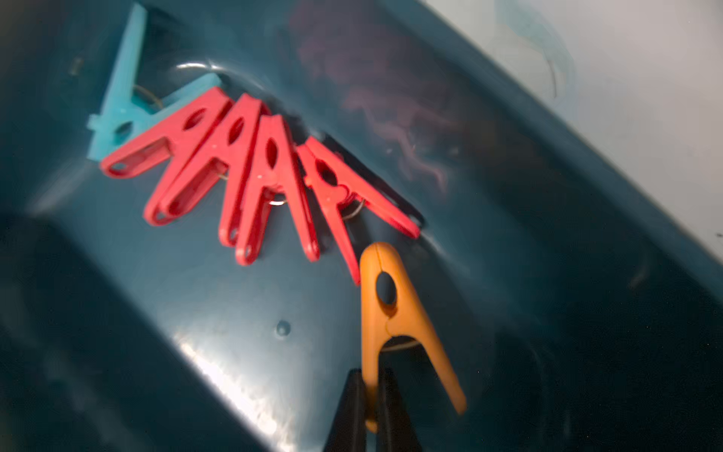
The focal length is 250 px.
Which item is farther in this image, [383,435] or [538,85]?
[538,85]

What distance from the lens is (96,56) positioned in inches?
3.70

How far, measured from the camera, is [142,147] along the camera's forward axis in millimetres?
103

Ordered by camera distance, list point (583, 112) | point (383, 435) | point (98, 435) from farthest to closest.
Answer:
point (583, 112) > point (98, 435) > point (383, 435)

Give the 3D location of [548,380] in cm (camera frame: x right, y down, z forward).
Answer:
(7.5, 5.6, 10.4)

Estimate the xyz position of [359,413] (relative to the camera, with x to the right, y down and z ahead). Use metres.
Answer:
(-0.001, 0.046, 0.069)

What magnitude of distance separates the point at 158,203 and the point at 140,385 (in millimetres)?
70

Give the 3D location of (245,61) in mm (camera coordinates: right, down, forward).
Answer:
(-50, -67, 106)

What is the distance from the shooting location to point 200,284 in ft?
0.35

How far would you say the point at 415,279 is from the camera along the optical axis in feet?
0.35

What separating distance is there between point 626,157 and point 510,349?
0.10 m

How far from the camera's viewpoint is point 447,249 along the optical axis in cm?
10.9

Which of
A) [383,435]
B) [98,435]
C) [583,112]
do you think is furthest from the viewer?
[583,112]

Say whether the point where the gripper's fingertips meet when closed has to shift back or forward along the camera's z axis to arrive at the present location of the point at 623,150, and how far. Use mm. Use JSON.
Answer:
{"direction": "forward", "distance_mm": 23}

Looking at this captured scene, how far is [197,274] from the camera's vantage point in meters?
0.11

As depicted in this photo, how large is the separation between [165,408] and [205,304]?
0.04 metres

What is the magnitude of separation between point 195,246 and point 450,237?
0.11 metres

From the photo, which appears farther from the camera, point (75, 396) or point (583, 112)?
point (583, 112)

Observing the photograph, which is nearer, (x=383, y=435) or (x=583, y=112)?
(x=383, y=435)

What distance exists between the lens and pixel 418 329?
3.27 inches

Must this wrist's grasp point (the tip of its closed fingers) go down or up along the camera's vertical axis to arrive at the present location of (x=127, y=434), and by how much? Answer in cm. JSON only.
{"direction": "down", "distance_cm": 2.3}

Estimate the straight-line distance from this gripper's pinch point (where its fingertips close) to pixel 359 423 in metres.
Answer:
0.03

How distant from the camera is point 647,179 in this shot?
11.7 centimetres

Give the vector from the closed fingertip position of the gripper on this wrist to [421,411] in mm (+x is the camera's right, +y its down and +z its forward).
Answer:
(23, 17, 8)

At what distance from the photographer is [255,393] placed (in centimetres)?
10.4

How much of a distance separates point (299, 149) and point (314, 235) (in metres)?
0.03

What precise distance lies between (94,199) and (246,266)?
0.07m
